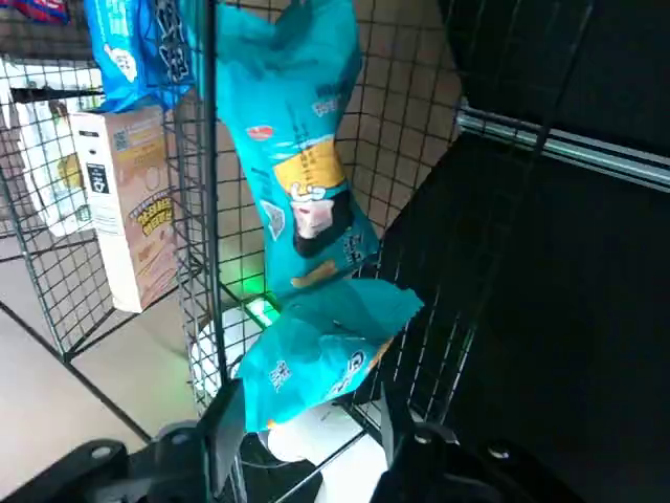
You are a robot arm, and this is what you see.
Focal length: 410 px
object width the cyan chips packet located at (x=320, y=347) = 1.8 inches.
